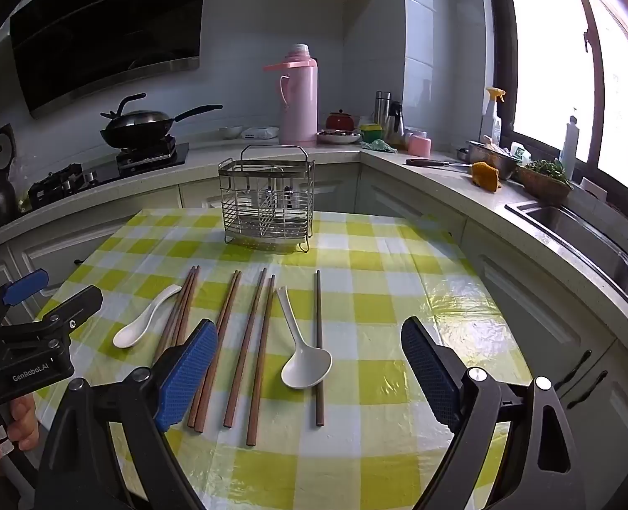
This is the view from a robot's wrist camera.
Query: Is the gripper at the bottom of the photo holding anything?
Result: No, its jaws are open and empty.
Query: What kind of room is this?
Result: A kitchen
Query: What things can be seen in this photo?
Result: There are wooden chopsticks, two white spoons, a wire basket, a pink thermos, a wok on a stove, a sink, spray and pump bottles, and black grippers with blue pads.
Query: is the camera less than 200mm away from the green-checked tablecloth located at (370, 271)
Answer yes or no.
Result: no
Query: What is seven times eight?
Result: Fifty-six
